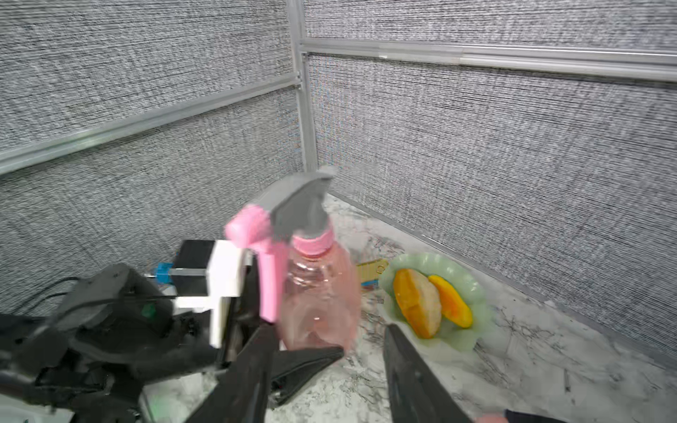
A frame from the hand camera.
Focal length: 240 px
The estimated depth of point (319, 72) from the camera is 75 cm.
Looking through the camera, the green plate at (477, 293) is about 53 cm away.
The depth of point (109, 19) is 45 cm.
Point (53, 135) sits 45 cm from the camera.
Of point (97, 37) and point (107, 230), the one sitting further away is point (107, 230).
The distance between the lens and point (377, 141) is 72 cm.
